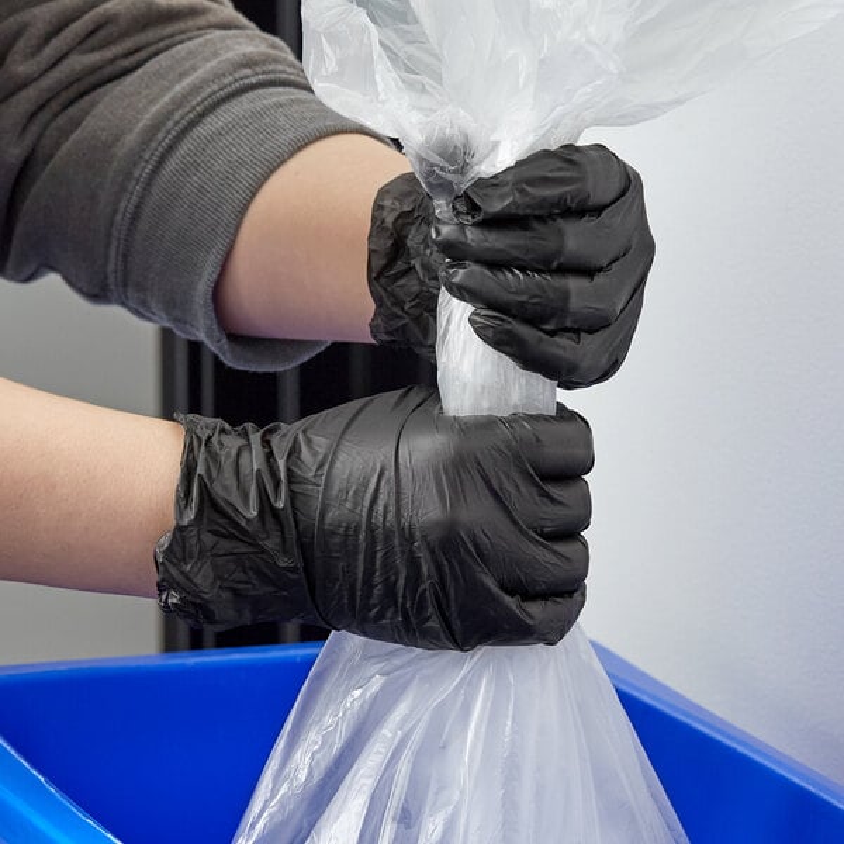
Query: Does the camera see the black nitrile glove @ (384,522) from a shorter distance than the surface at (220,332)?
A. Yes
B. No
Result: A. Yes
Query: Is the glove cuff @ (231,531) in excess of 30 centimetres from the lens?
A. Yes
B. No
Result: A. Yes
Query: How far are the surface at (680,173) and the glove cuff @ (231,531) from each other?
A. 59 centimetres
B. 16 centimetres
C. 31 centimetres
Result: C. 31 centimetres
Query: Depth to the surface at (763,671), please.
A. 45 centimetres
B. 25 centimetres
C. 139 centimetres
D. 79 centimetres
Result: D. 79 centimetres
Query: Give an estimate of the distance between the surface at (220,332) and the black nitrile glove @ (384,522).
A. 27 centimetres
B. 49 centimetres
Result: A. 27 centimetres
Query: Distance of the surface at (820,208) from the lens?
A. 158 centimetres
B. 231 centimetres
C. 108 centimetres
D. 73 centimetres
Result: D. 73 centimetres
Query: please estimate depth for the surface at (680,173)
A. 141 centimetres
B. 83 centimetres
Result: B. 83 centimetres
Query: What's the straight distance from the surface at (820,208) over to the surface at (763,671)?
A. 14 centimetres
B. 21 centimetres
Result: B. 21 centimetres
